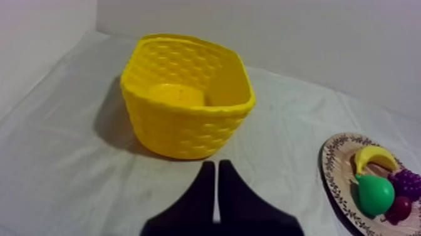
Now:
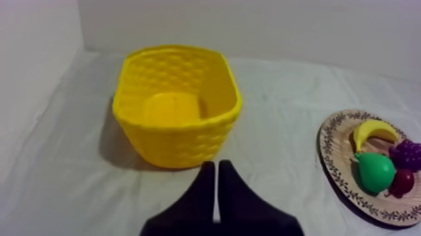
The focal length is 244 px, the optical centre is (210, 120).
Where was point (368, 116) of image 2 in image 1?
[370, 142]
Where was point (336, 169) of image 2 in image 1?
[336, 187]
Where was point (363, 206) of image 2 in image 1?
[360, 226]
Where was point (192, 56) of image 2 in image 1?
[206, 50]
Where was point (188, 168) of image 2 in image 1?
[186, 160]
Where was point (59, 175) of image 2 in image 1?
[47, 143]
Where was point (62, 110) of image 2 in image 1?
[62, 81]
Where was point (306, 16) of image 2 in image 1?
[321, 37]
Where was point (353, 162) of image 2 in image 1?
[352, 183]
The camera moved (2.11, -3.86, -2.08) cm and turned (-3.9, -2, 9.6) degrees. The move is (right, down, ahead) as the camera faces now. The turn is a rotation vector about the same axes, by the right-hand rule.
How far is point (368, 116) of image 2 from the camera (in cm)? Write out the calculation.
In image 1: (370, 142)
Lens distortion: too large to triangulate
Estimated depth ≈ 53.1 cm
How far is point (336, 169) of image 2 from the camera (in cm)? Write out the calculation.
In image 1: (336, 187)
Lens distortion: too large to triangulate
Estimated depth ≈ 40.2 cm
